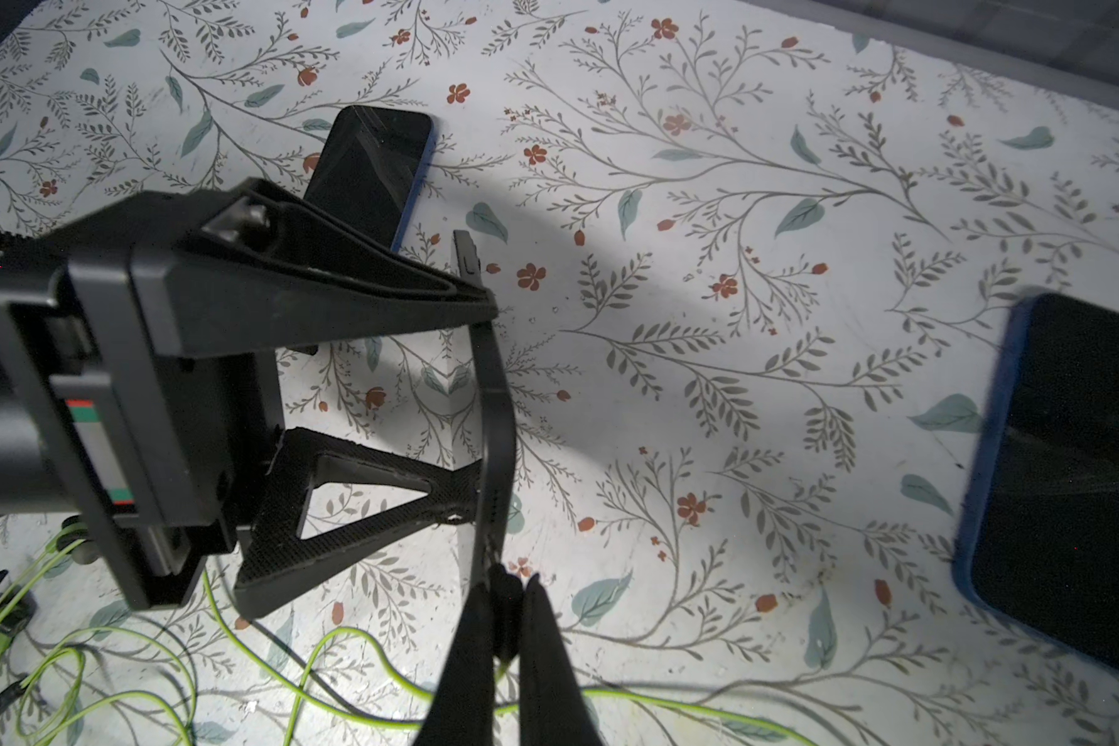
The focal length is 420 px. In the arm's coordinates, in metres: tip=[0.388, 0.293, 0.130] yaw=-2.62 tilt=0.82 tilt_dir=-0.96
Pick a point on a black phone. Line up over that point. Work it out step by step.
Black phone: pixel (374, 161)
Going straight down, the gripper lands at: (515, 611)
Gap right in the image ~ -0.099 m
Gap up in the image ~ 0.221 m
Image right, in the arm's axes = (cos(yaw), sin(yaw)) = (cos(-2.62), sin(-2.62)) = (-0.867, -0.498)
Image up, in the arm's axes = (-sin(yaw), cos(yaw)) = (0.498, -0.867)
Move = gap right * image right + gap up * image up = -0.099 * (-0.867, -0.498) + 0.221 * (0.498, -0.867) = (0.196, -0.142) m
Target = tip + move = (0.388, 0.293) + (0.196, -0.142) = (0.584, 0.151) m
Distance to move = sqrt(0.196**2 + (-0.142)**2) = 0.242 m
Lined up already (within 0.02 m)? 0.242 >= 0.02, so no
